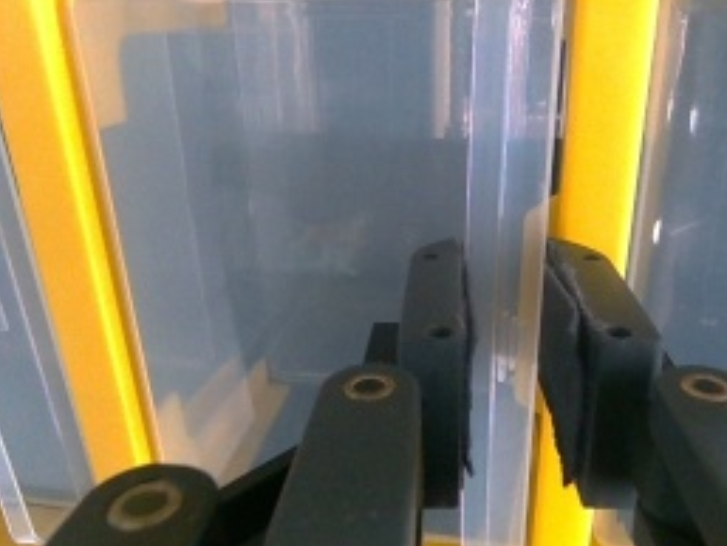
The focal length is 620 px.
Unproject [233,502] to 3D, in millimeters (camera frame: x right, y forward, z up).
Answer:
(-13, 67, -24)

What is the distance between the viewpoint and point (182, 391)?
0.12 meters

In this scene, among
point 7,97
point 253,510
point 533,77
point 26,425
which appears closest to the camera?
point 253,510

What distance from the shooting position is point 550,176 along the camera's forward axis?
84 mm

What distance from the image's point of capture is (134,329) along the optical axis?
13.0cm

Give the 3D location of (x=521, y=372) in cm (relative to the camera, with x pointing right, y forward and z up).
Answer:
(2.3, 8.8, -1.5)

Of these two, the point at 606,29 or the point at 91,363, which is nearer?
the point at 606,29

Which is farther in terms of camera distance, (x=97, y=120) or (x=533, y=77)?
(x=97, y=120)

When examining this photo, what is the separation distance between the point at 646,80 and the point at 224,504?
0.08m

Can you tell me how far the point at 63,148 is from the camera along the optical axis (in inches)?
4.49

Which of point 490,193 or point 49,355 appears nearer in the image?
point 490,193

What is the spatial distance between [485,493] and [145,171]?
0.274ft

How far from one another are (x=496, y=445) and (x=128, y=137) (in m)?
0.08

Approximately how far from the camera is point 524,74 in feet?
0.29

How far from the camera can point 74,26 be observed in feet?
0.36

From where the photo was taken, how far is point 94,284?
0.12 meters

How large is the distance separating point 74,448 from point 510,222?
10.7cm

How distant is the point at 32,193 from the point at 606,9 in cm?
10.1

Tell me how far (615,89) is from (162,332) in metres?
0.09

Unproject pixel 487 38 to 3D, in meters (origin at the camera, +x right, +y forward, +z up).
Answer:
(0.018, 0.088, 0.034)

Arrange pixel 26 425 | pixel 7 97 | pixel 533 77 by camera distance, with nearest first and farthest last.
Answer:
pixel 533 77, pixel 7 97, pixel 26 425

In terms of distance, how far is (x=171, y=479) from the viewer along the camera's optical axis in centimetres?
6.5

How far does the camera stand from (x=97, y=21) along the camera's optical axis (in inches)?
4.33
